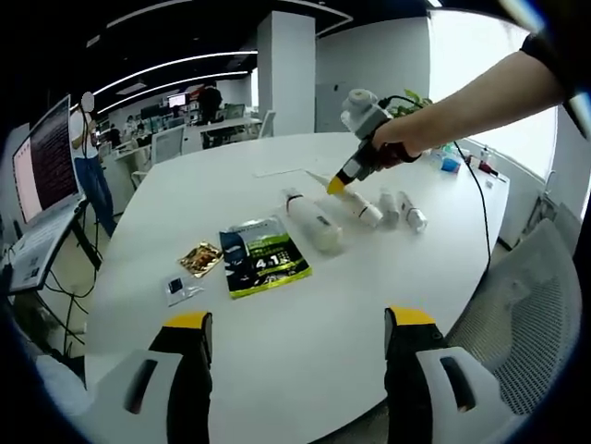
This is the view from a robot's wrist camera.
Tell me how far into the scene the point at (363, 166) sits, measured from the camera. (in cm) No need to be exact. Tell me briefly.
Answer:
The camera is separated from the point at (363, 166) by 30cm.
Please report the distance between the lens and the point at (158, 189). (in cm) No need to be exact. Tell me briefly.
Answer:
Looking through the camera, the point at (158, 189) is about 54cm away.
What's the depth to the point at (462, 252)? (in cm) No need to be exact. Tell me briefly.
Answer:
Measured from the camera, the point at (462, 252) is 29cm away.
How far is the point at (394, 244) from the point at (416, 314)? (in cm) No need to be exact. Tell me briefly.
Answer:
Measured in 3D, the distance from the point at (394, 244) to the point at (416, 314) is 26cm.
